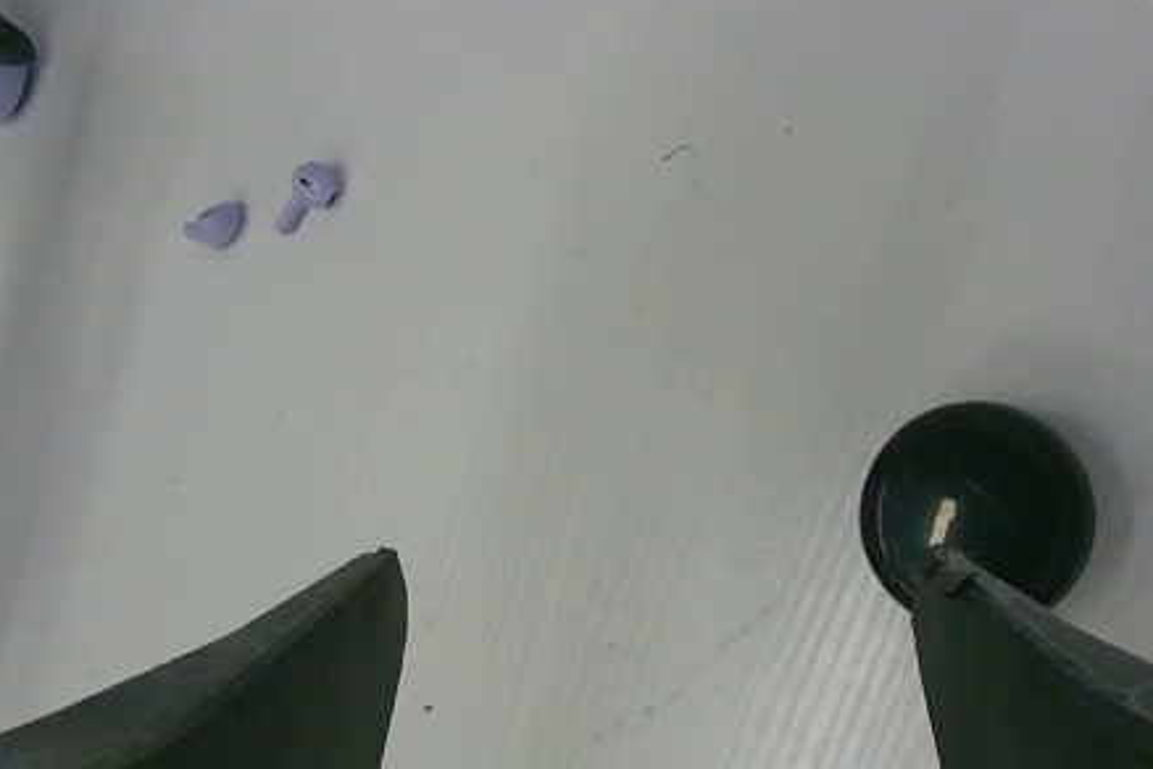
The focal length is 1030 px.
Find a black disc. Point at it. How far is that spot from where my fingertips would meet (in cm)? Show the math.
Where the fingertips would meet: pixel (658, 572), depth ≈ 14.9 cm
Black disc: pixel (972, 477), depth ≈ 21.3 cm
Forward = object depth - fingertip depth = 21.3 - 14.9 = 6.4 cm
Right of the fingertips ≈ 6.4 cm
Down from the fingertips ≈ -1.2 cm
Total distance = √(forward² + right² + down²) = √(6.4² + 6.4² + (-1.2)²) = 9.1 cm
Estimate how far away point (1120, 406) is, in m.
0.216
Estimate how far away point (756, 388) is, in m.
0.263
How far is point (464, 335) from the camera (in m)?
0.321
